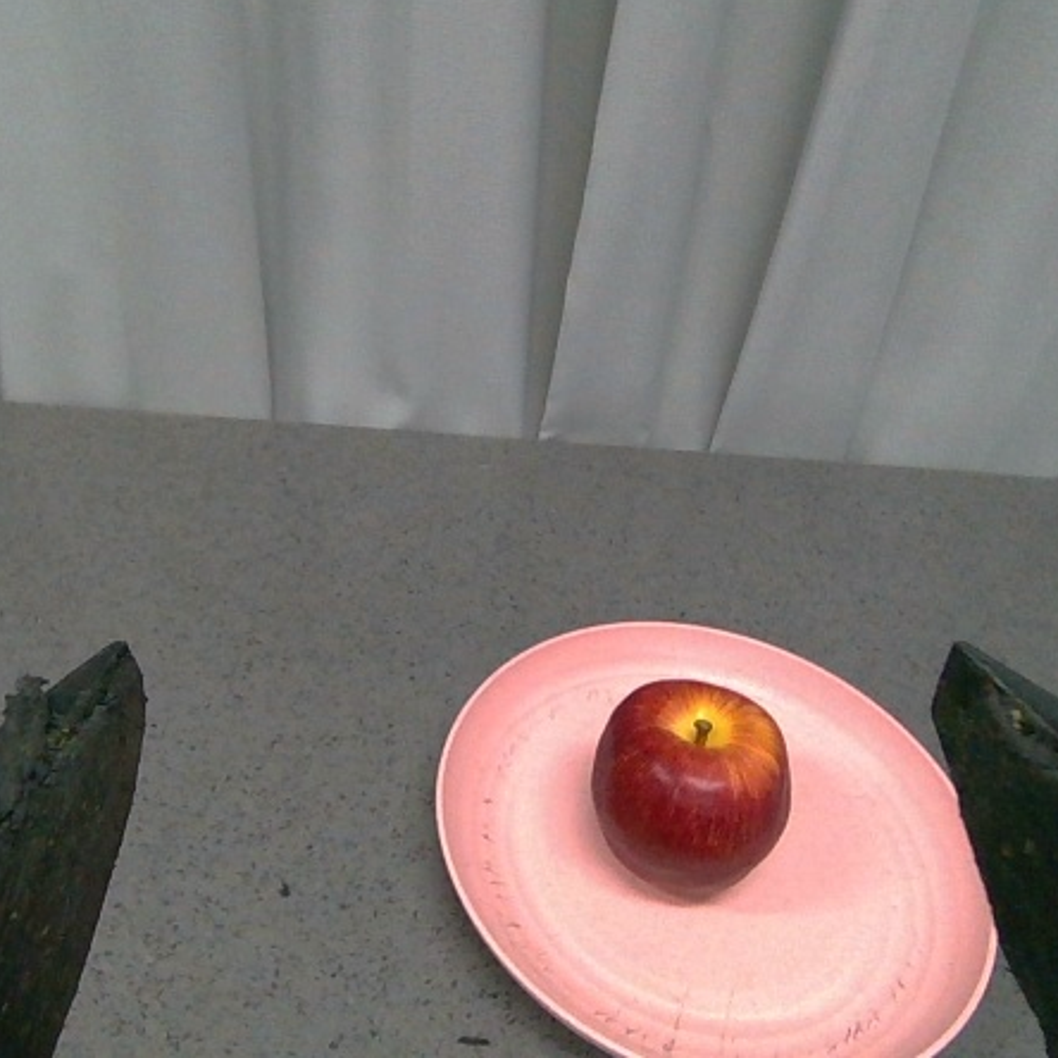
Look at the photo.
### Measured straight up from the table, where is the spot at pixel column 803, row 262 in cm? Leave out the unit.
15.4

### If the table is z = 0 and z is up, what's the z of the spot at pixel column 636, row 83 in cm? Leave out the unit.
25.4

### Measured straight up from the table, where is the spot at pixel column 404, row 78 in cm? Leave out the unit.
24.7

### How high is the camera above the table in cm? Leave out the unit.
35.0

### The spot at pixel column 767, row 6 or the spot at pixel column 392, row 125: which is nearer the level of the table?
spot at pixel column 392, row 125

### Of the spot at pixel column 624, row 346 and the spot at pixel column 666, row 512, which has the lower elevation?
spot at pixel column 666, row 512

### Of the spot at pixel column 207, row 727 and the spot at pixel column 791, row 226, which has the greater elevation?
spot at pixel column 791, row 226

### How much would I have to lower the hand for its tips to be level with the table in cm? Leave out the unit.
27.9

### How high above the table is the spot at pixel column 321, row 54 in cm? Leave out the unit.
25.7

